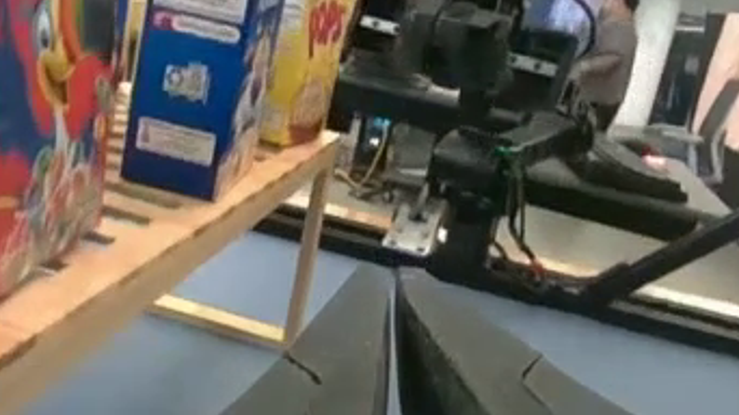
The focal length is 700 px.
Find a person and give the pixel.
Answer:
(614,37)

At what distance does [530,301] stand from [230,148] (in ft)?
1.719

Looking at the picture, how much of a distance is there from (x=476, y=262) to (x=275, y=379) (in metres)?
0.689

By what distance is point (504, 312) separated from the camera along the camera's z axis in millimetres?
705

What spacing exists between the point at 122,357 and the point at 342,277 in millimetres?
269

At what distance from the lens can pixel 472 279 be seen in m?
0.749

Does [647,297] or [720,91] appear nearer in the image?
[647,297]

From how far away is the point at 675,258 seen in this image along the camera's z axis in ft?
2.341

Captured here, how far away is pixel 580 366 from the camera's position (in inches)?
24.56

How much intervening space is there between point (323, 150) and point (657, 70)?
528.9 centimetres

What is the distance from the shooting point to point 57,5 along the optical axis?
0.172m

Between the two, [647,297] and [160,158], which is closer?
[160,158]

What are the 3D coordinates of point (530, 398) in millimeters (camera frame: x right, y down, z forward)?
(15, 18, 67)

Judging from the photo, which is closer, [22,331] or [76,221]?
[22,331]

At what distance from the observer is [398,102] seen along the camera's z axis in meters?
1.144

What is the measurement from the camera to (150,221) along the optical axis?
9.90 inches

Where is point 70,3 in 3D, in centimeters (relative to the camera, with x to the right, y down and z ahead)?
(-7.9, -5.4, 17.8)

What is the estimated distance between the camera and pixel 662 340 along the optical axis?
28.33 inches
